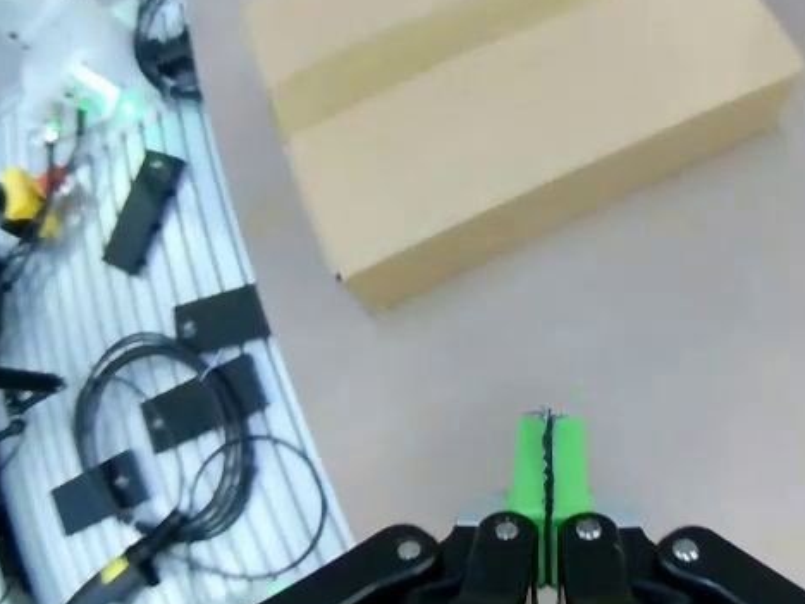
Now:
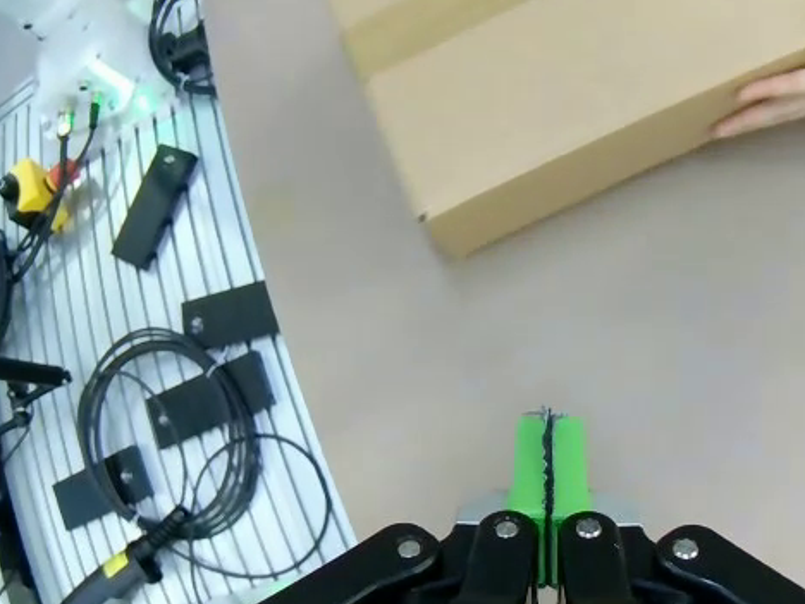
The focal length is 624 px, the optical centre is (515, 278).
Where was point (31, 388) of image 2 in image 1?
[26, 395]
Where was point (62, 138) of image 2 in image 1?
[49, 145]
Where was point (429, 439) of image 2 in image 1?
[421, 438]
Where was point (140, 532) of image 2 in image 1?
[138, 536]
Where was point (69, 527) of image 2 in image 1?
[68, 532]
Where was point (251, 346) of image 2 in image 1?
[244, 349]
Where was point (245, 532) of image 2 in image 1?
[242, 534]
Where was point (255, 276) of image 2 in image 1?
[245, 279]
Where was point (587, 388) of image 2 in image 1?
[576, 384]
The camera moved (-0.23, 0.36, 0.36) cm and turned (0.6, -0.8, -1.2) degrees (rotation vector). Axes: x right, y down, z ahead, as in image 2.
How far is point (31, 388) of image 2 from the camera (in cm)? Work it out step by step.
Same point in image 1: (26, 395)
Lens distortion: too large to triangulate
Estimated depth ≈ 56.8 cm
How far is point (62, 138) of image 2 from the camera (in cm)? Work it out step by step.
Same point in image 1: (49, 145)
Lens distortion: too large to triangulate
Estimated depth ≈ 62.9 cm
